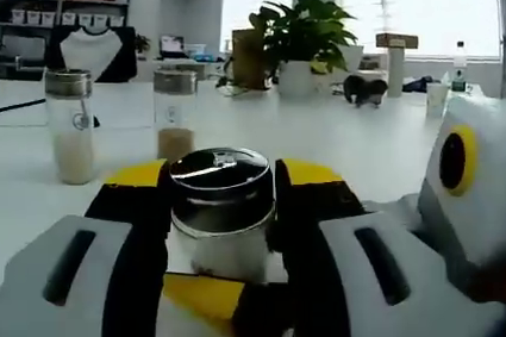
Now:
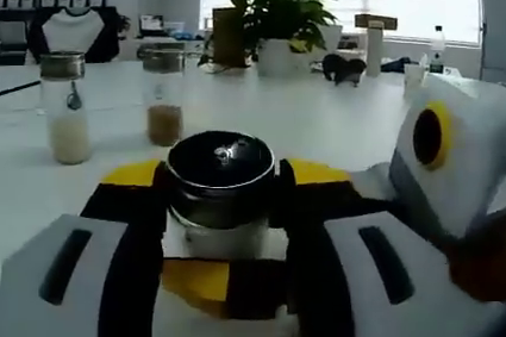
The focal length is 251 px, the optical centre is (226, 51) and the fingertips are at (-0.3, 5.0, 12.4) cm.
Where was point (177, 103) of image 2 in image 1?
[190, 126]
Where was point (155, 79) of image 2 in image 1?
[167, 101]
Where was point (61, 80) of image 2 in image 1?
[68, 98]
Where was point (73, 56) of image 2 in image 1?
[79, 74]
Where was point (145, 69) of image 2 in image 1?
[156, 90]
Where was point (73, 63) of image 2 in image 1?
[79, 82]
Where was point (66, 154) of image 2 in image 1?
[69, 173]
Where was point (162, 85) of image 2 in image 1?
[175, 107]
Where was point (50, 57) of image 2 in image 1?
[54, 74]
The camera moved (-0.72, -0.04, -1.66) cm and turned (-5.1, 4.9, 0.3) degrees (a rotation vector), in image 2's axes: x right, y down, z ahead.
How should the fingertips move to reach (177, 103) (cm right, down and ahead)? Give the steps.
In image 1: (190, 126)
Lens distortion: small
Without the rotation = (190, 126) rotated by (5.1, -4.9, -0.3) degrees = (169, 103)
Parallax in x = 169 − 177 = -8 px, too small to triangulate
Estimated depth ≈ 31.3 cm
Right of the camera = (x − centre x) × depth / focal length = (177 − 226) × 31.3 / 251 = -6.1 cm
Down from the camera = (y − centre y) × depth / focal length = (103 − 51) × 31.3 / 251 = 6.5 cm
From the fingertips = (right, down, depth) − fingertips = (-6.1, 6.5, 31.3) − (-0.3, 5.0, 12.4) = (-5.8, 1.5, 18.9) cm
Is that point where the fingertips would close? no
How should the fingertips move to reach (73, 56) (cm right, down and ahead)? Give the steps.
In image 1: (79, 74)
Lens distortion: too large to triangulate
Estimated depth ≈ 22.3 cm
Right of the camera ≈ -15.7 cm
Down from the camera ≈ 0.5 cm
From the fingertips = (right, down, depth) − fingertips = (-15.7, 0.5, 22.3) − (-0.3, 5.0, 12.4) = (-15.4, -4.5, 9.9) cm
Is that point where the fingertips would close? no
